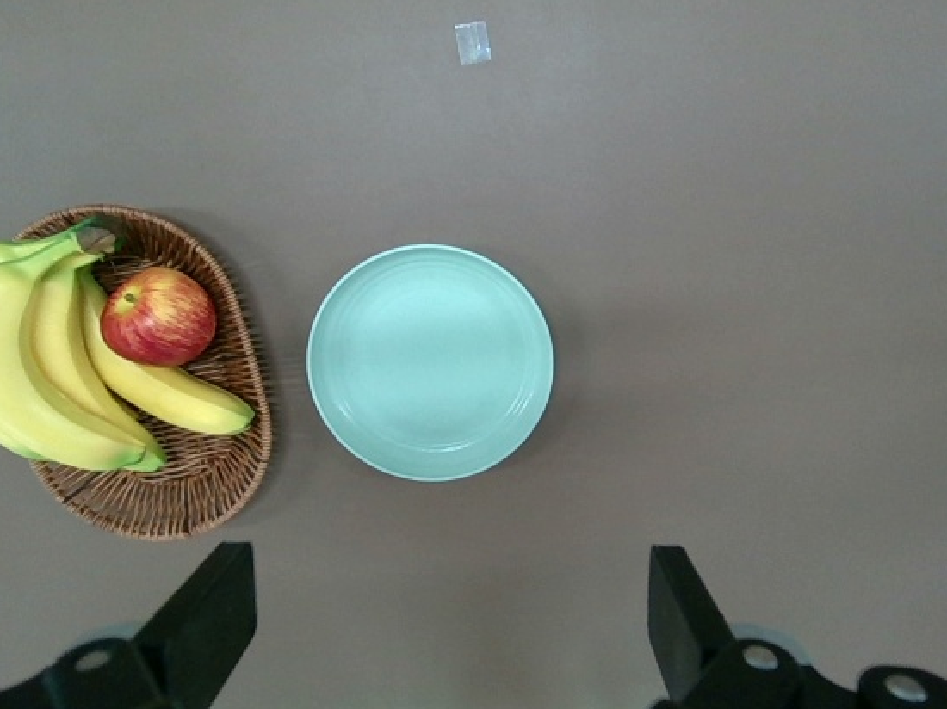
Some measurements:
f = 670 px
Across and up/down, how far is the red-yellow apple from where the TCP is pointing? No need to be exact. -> Move 232 millimeters to the left and 28 millimeters up.
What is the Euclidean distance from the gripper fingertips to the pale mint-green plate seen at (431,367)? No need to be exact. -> Around 397 millimeters to the pale mint-green plate.
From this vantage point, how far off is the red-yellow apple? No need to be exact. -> Estimated at 477 millimeters.
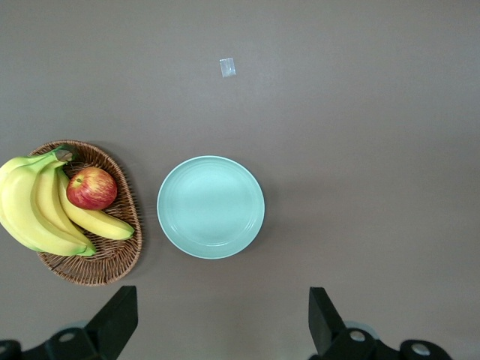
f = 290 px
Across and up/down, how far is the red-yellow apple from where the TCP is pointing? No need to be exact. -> Move 237 millimeters to the left and 27 millimeters up.
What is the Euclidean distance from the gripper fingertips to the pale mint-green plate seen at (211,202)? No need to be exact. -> Around 395 millimeters to the pale mint-green plate.
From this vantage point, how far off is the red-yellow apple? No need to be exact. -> Estimated at 477 millimeters.
